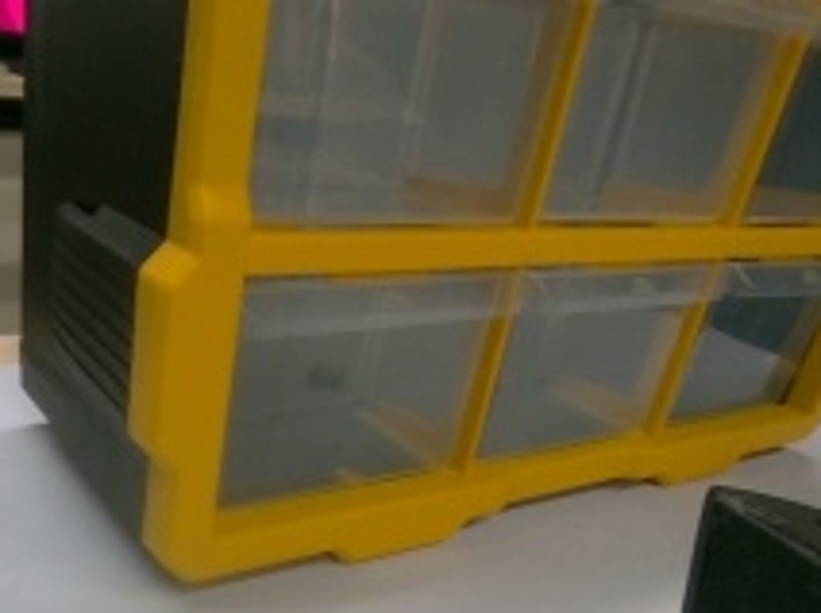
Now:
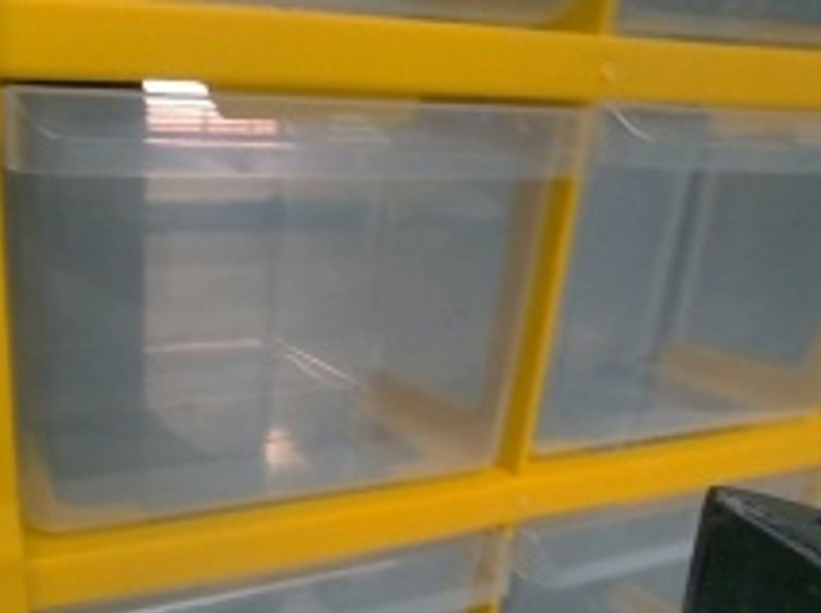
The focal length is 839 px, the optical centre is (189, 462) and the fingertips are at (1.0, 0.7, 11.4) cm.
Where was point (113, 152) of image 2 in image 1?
out of view
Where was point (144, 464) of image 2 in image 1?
[309, 186]
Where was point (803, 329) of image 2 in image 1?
[706, 163]
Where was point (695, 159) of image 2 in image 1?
[648, 7]
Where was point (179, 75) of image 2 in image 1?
out of view
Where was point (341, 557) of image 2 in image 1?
[417, 271]
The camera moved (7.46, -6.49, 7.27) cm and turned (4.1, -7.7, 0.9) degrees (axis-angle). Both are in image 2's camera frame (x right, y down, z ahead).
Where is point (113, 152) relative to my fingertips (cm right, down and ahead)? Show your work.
Match in image 1: out of view, so can't triangulate
Depth by eye ~ 13.1 cm
Right of the camera = (x - centre x) * depth / focal length = (113 - 189) * 13.1 / 839 = -1.2 cm
Down from the camera = (y - centre y) * depth / focal length = (152 - 462) * 13.1 / 839 = -4.8 cm
Offset = (right, down, depth) - fingertips = (-1.2, -4.8, 13.1) - (1.0, 0.7, 11.4) = (-2.2, -5.5, 1.7) cm
Between the fingers? no
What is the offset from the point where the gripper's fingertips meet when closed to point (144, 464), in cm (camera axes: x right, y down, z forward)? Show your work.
Match in image 1: (309, 186)
Lens distortion: small
Corrected for the turn = (309, 186) rotated by (-4.1, 7.7, -0.9) degrees = (419, 242)
Parallax in x = 419 - 144 = 275 px
Pixels from centre = 419 - 189 = 230 px
Depth = (focal length * move right - pixels from centre * move ahead) / parallax = (839 * 7.46 - 230 * 7.27) / 275 = (6258.94 - 1672.1) / 275 = 4586.84 / 275 = 16.7 cm
Right of the camera = (x - centre x) * depth / focal length = (144 - 189) * 16.7 / 839 = -0.9 cm
Down from the camera = (y - centre y) * depth / focal length = (464 - 462) * 16.7 / 839 = 0.0 cm
Offset = (right, down, depth) - fingertips = (-0.9, 0.0, 16.7) - (1.0, 0.7, 11.4) = (-1.9, -0.7, 5.3) cm
Between the fingers? no
